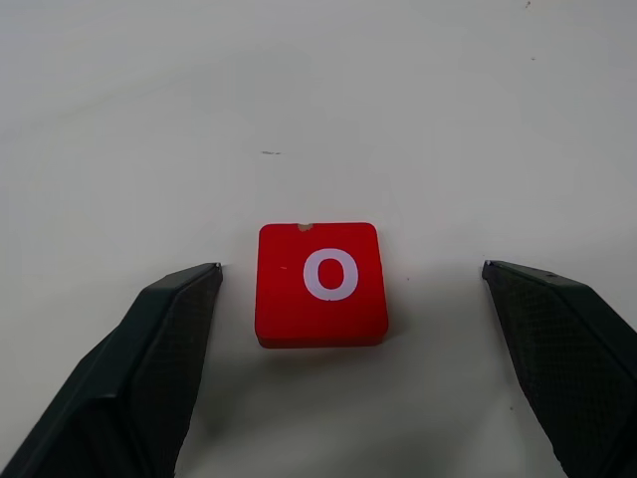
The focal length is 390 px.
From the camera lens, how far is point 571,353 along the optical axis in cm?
6.8

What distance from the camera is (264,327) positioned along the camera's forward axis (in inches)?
3.42

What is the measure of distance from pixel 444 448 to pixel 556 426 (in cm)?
2.4

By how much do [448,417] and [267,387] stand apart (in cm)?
4.2

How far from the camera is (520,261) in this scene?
0.109 m

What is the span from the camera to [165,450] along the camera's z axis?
67 mm

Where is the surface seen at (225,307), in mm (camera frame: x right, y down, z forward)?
(-23, 18, 101)

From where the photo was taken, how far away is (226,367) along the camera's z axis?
9.4 centimetres

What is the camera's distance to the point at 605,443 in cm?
6.1

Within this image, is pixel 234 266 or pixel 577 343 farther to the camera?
pixel 234 266

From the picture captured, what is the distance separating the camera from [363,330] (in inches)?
3.47

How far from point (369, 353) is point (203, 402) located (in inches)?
1.61

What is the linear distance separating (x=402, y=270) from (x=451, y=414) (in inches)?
1.45

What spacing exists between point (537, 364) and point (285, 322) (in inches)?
2.07

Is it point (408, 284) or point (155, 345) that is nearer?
point (155, 345)

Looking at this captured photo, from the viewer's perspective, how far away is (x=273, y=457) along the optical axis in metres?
0.084

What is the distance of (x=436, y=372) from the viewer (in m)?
0.094

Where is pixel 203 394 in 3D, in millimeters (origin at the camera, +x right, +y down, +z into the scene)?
(-25, 36, 91)

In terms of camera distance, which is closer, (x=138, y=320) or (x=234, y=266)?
(x=138, y=320)

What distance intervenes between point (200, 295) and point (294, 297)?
0.021 m

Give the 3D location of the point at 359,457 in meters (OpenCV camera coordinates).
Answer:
(0.010, 0.048, 0.085)
